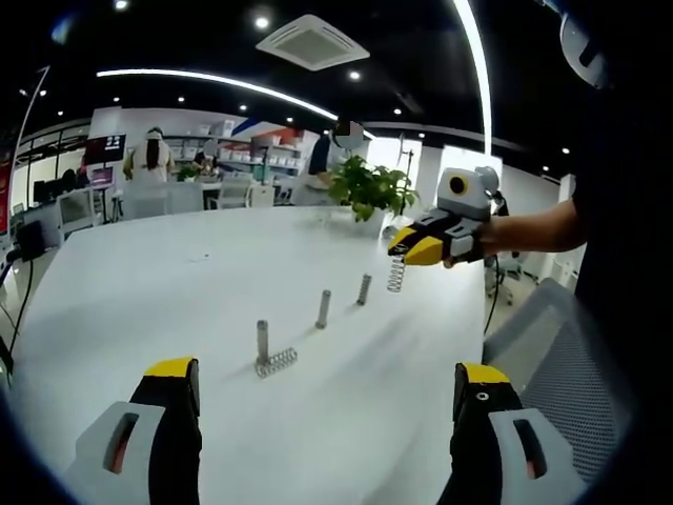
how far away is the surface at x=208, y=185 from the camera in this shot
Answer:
Around 98.9 in
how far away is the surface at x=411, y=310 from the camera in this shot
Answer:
Around 15.5 in
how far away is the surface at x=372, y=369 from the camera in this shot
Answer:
Around 9.6 in
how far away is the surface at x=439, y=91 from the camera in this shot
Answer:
Around 104.4 in
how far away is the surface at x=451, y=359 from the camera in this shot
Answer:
Around 10.6 in
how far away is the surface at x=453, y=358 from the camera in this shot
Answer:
Around 10.7 in
